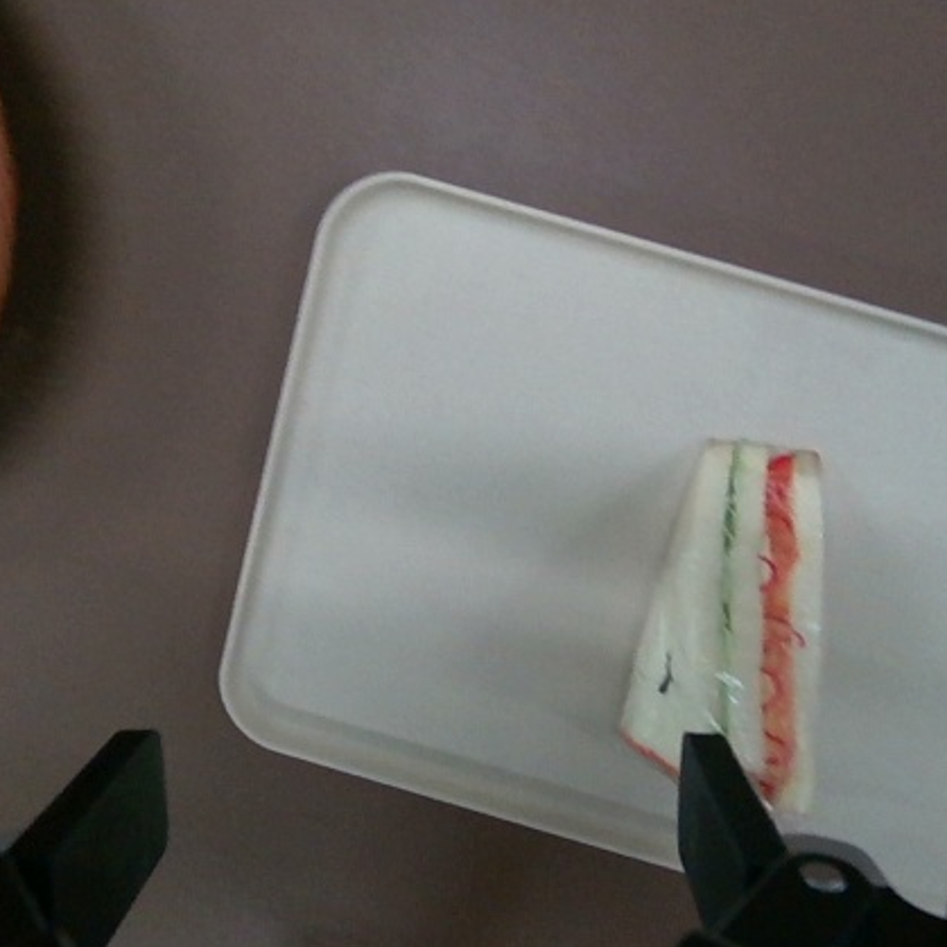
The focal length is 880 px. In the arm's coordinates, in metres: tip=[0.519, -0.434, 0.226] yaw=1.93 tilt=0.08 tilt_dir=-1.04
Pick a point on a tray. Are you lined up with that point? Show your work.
Tray: pixel (444, 496)
Where the gripper would land: (506, 488)
Gap right in the image ≈ -0.028 m
Gap up in the image ≈ -0.002 m
Image right, in the arm's axes = (cos(yaw), sin(yaw)) = (cos(1.93), sin(1.93)) = (-0.352, 0.936)
Image up, in the arm's axes = (-sin(yaw), cos(yaw)) = (-0.936, -0.352)
Move = gap right × image right + gap up × image up = -0.028 × (-0.352, 0.936) + (-0.002) × (-0.936, -0.352) = (0.012, -0.026) m
Goal = tip + move = (0.519, -0.434) + (0.012, -0.026) = (0.531, -0.460) m
Length of the move = √(0.012² + (-0.026)²) = 0.029 m
Lined up (within 0.02 m)? 0.029 ≥ 0.02, so no
